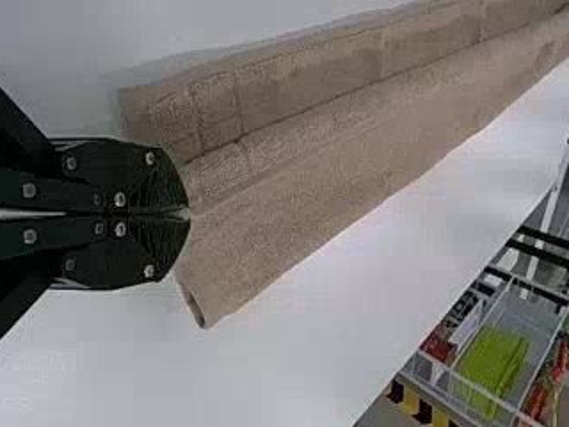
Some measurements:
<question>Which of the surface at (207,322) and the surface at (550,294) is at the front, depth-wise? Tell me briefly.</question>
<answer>I'd say the surface at (207,322).</answer>
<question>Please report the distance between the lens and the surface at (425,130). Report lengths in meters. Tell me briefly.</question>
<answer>It's 0.43 meters away.</answer>
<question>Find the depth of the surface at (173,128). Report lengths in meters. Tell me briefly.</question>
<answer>0.27 meters.</answer>
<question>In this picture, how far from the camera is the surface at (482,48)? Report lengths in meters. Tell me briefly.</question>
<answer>It's 0.46 meters away.</answer>
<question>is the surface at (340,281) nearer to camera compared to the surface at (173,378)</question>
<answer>No.</answer>
